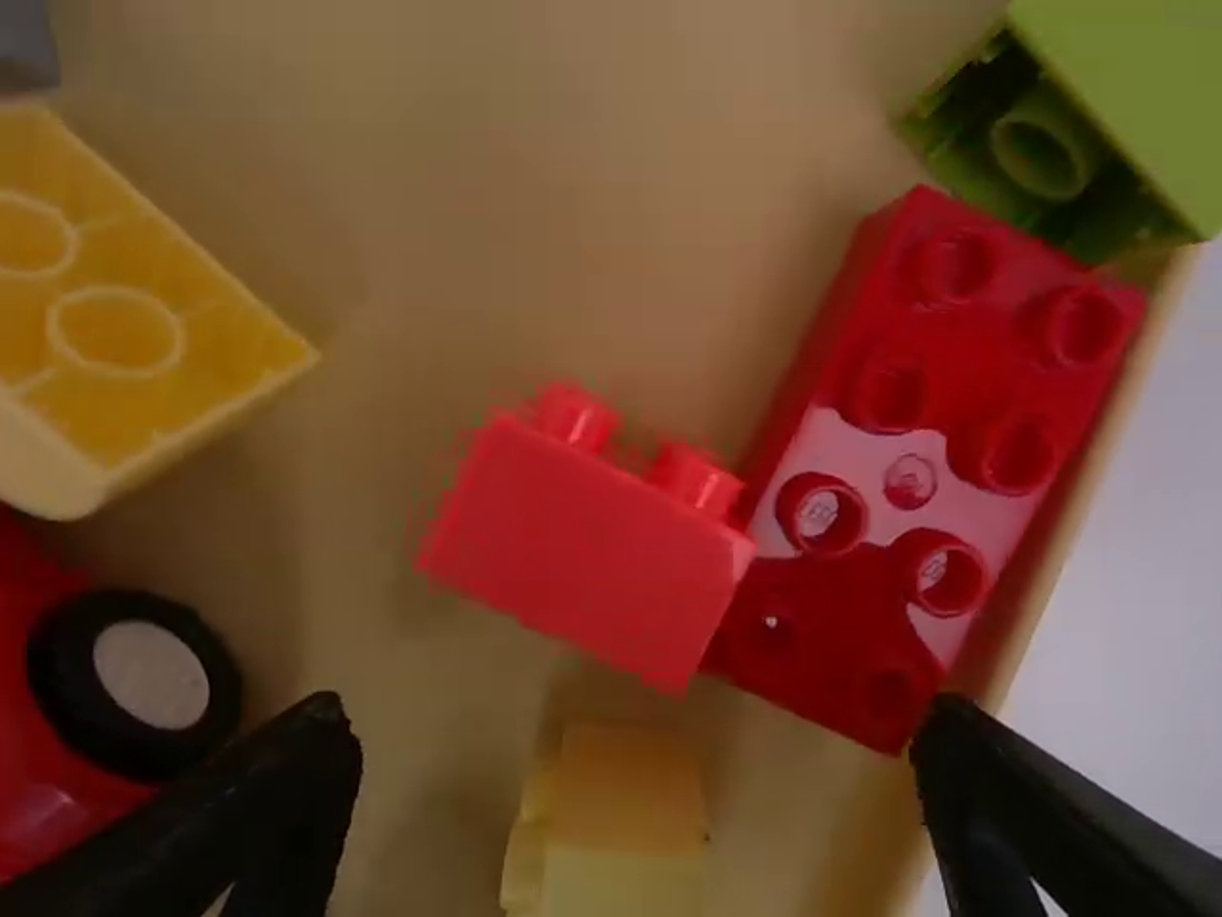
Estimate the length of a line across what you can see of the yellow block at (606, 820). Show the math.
Actual size ≈ 2.4 cm
Opposite edges: (518, 820), (705, 820)
Size in the image = 705 − 518 = 187 px
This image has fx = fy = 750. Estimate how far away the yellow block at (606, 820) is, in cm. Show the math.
Distance = focal length × actual size ÷ size in the image = 750 × 2.4 ÷ 187 = 9.6 cm
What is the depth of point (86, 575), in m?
0.110
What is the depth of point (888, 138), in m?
0.104
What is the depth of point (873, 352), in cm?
8.8
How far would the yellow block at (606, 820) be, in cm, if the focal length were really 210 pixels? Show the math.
Distance = focal length × actual size ÷ size in the image = 210 × 2.4 ÷ 187 = 2.7 cm
